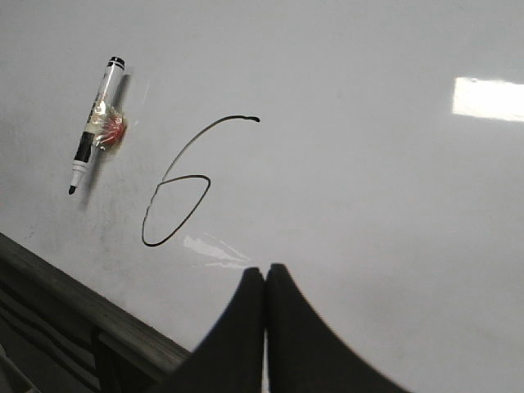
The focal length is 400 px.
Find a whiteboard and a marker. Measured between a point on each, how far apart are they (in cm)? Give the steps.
Whiteboard: pixel (385, 194), depth ≈ 25.0 cm
Marker: pixel (113, 74), depth ≈ 39.3 cm
Gap across the image ≈ 25.0 cm
Depth gap = 39.3 − 25.0 = 14.3 cm
Distance = √(gap across the image² + depth gap²) = √(25.0² + 14.3²) = 28.8 cm
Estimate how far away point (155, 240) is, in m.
0.331
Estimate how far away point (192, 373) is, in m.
0.066
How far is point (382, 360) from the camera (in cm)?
22.2
